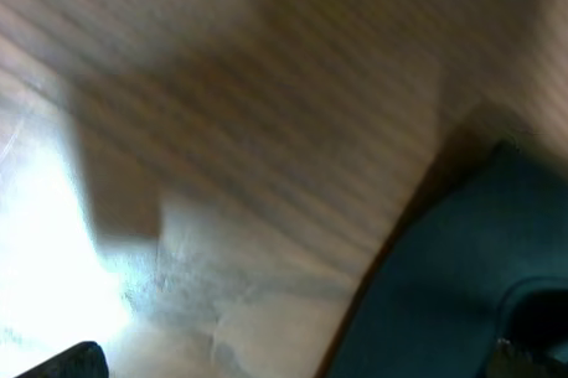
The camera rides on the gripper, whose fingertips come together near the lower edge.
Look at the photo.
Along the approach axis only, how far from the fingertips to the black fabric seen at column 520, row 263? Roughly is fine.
73 millimeters.
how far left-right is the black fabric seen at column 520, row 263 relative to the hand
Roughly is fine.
94 millimeters to the right.
